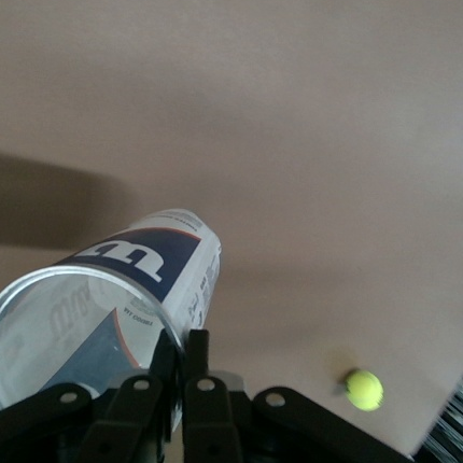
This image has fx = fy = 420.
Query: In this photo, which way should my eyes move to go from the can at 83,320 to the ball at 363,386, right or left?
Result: right
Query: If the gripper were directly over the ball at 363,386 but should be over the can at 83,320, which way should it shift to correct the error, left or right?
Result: left
